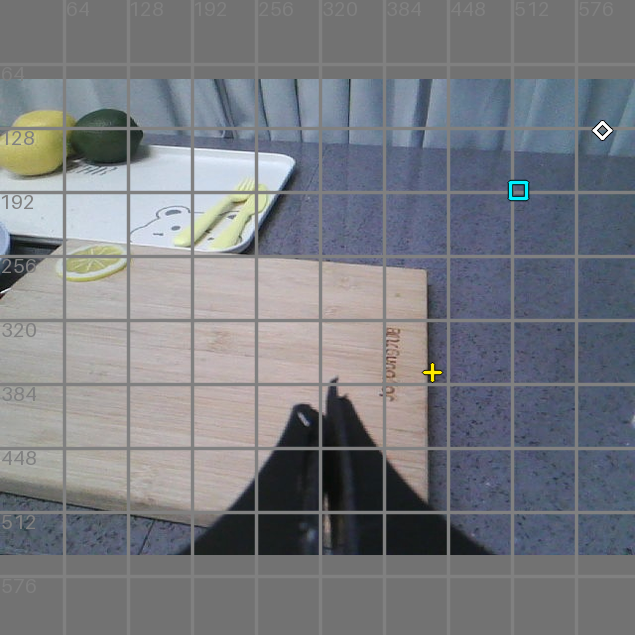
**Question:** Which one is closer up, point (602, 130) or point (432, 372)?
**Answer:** point (432, 372)

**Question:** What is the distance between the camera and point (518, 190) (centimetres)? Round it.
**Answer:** 59 cm

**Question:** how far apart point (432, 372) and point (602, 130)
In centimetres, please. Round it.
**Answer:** 53 cm

